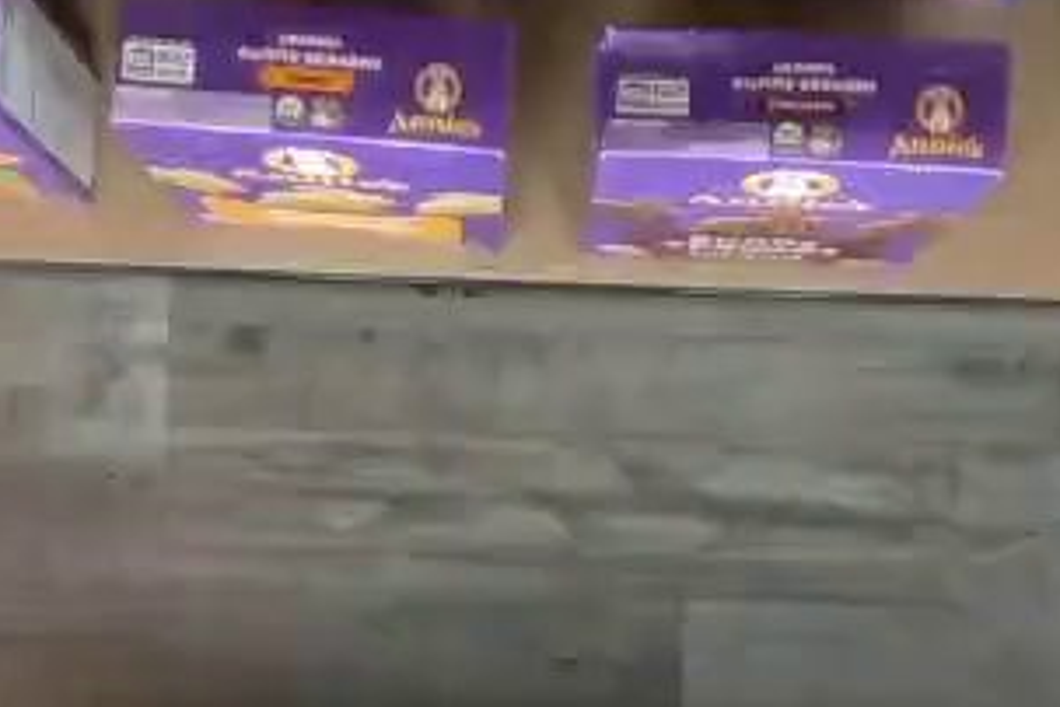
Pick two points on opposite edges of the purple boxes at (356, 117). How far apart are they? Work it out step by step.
Physical size ~ 13.7 cm
Endpoints: (116, 96), (507, 131)
Apparent size = sqrt((507 - 116)**2 + (131 - 96)**2) = 393 px
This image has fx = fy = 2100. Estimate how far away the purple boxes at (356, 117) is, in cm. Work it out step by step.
Depth = focal length * physical size / apparent size = 2100 * 13.7 / 393 = 73.2 cm
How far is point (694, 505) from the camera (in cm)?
101.4
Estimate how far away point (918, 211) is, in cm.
79.6
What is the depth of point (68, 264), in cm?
102.1
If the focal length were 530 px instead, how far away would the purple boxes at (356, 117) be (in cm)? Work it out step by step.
Depth = focal length * physical size / apparent size = 530 * 13.7 / 393 = 18.5 cm
